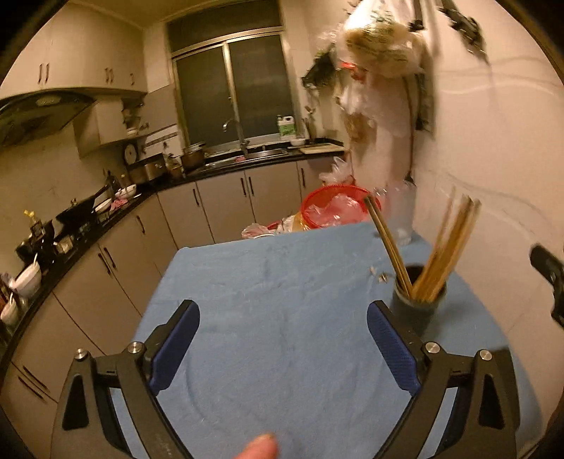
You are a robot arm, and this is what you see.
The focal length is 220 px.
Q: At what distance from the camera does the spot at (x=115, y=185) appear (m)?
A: roughly 1.37 m
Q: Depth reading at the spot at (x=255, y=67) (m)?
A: roughly 1.54 m
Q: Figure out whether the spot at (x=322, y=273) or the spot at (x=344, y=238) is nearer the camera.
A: the spot at (x=322, y=273)
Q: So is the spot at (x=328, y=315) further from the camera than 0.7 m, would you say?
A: no
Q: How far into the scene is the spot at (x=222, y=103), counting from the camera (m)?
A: roughly 1.70 m
